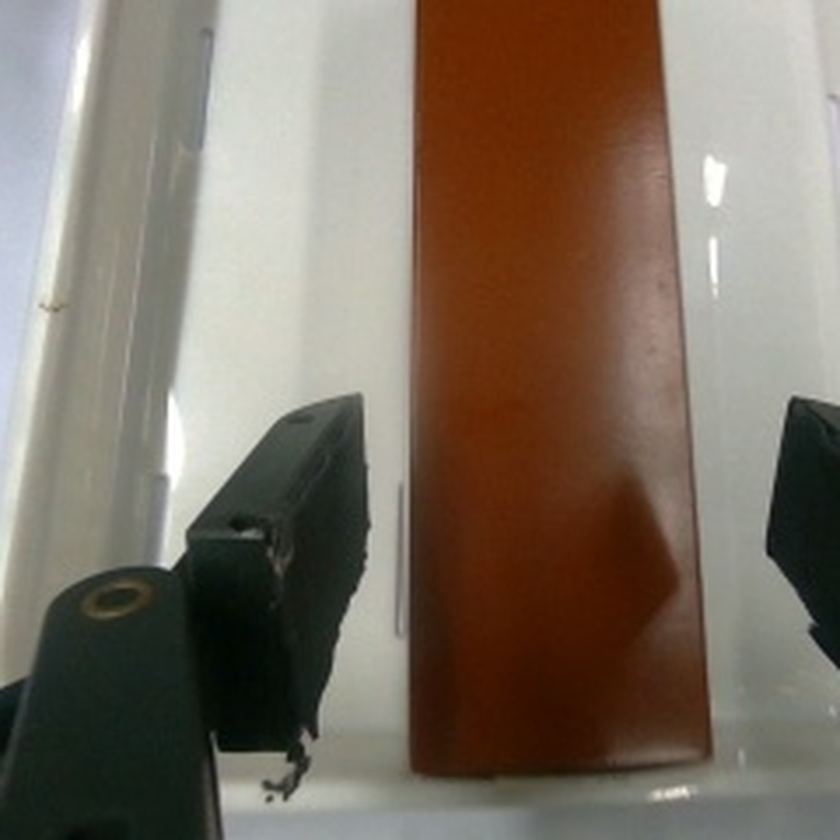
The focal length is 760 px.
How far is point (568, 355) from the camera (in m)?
0.129
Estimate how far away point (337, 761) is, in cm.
14.0
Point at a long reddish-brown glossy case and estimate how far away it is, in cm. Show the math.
Position in the image: (554, 600)
Opposite edges: (414, 386), (684, 386)
Apparent size = 684 − 414 = 270 px
Physical size ≈ 4.6 cm
Depth = focal length × physical size / apparent size = 760 × 4.6 / 270 = 12.9 cm
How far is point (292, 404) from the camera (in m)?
0.178
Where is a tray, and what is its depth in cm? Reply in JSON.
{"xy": [222, 316], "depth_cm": 18.0}
